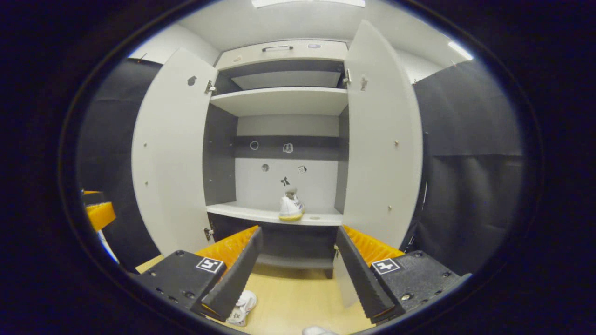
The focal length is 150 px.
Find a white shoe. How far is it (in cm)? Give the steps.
Position in the image: (292, 210)
Opposite edges: (280, 205), (305, 207)
Size in pixels = √((305 − 280)² + (207 − 205)²) = 25 px
Actual size ≈ 6.9 cm
Depth = focal length × actual size ÷ size in pixels = 150 × 6.9 ÷ 25 = 41.4 cm
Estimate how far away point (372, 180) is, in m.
0.241
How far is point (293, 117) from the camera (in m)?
0.633
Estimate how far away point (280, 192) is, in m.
0.669
